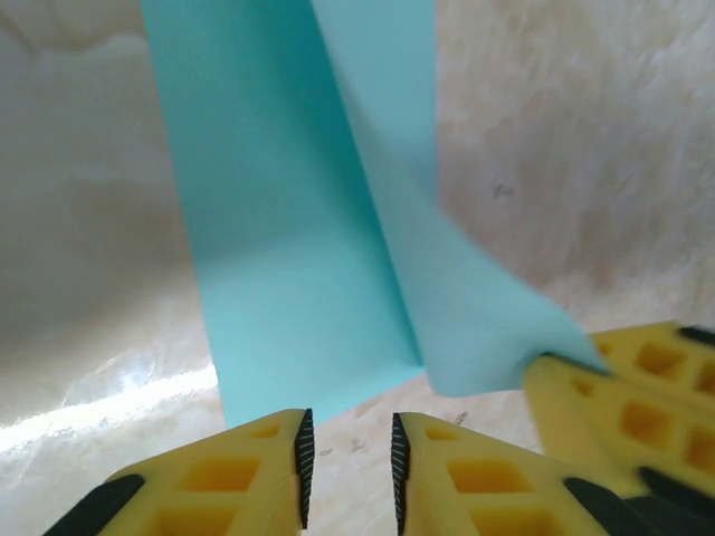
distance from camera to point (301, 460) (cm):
7.8
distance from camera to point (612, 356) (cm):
11.6
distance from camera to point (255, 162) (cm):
12.9
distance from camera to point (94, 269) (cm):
11.1
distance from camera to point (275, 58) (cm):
12.6
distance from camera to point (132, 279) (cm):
11.7
